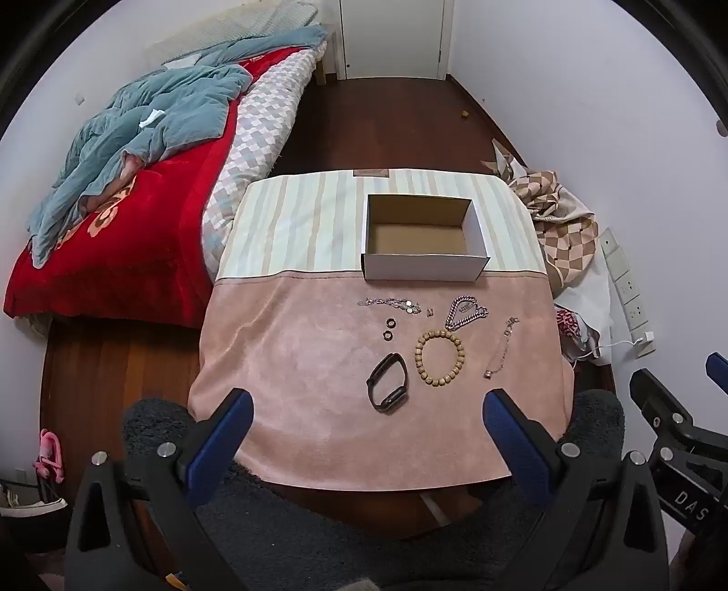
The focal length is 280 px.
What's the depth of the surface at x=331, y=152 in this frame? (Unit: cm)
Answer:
124.1 centimetres from the camera.
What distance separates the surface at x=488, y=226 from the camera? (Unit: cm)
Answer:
That's 46.2 centimetres.
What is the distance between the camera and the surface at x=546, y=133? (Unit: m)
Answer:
Estimated at 0.856 metres.
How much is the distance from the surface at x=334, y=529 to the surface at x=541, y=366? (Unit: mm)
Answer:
Roughly 367 millimetres in a straight line.
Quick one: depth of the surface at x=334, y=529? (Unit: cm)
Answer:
About 26.4 centimetres.
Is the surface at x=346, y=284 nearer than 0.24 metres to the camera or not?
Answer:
Nope.
